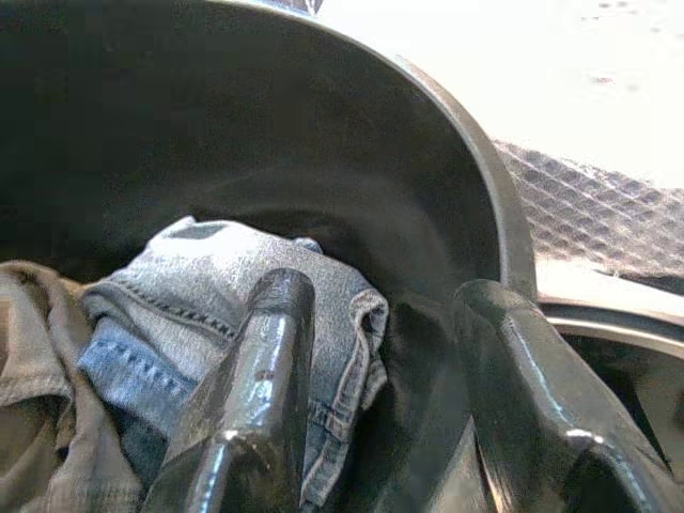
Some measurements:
- From where the camera is, is the spot at pixel (619, 96) the more distant one compared to the grey-blue denim garment at (204, 283)?
- no
- From where the camera is, is the spot at pixel (247, 53) the more distant one compared to the spot at pixel (648, 71)?
- yes
- From where the camera is, is the spot at pixel (279, 74) the more distant one compared to the spot at pixel (48, 279)?
- no
- Estimate depth: the spot at pixel (374, 361). Roughly is fine. Reply in plain English.
- Approximately 27 centimeters.
